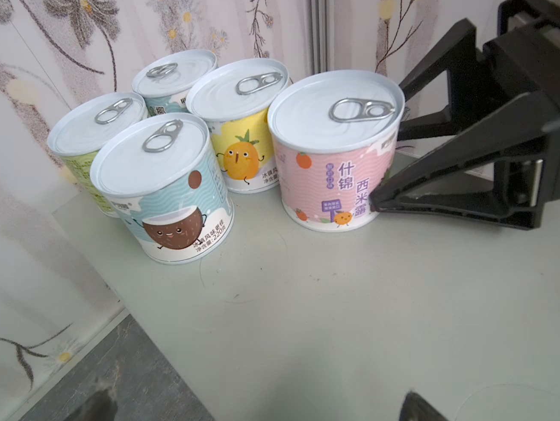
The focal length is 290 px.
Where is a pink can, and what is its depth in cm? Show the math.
Pixel: (333, 119)
Edge pixels: (272, 135), (391, 162)
Apparent size = √((391 - 272)² + (162 - 135)²) = 122 px
Real size ≈ 6.8 cm
Depth = focal length · real size / apparent size = 290 · 6.8 / 122 = 16.2 cm
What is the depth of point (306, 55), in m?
0.778
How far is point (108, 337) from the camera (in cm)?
58.4
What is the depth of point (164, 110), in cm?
23.1
